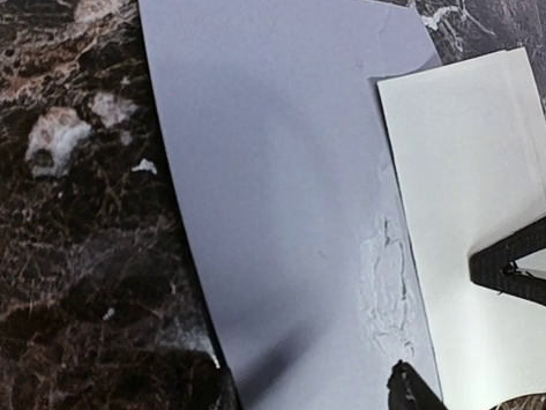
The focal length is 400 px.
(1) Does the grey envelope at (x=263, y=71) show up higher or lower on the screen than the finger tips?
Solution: higher
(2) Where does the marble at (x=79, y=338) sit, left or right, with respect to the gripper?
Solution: left
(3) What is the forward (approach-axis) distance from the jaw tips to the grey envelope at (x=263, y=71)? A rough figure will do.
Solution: approximately 5 centimeters
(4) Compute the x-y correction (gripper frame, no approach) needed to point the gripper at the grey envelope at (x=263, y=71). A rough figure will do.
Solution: 1 centimeter to the left, then 7 centimeters up
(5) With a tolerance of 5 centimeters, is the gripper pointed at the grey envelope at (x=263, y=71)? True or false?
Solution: false
